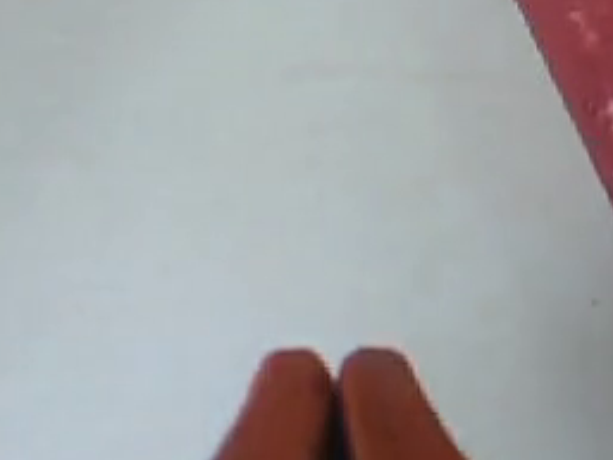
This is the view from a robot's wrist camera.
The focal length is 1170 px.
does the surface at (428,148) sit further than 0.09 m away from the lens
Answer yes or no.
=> Yes.
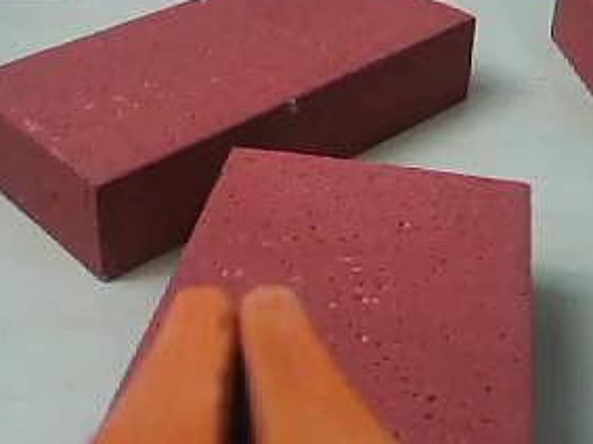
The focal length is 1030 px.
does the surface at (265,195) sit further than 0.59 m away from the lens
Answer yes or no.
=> No.
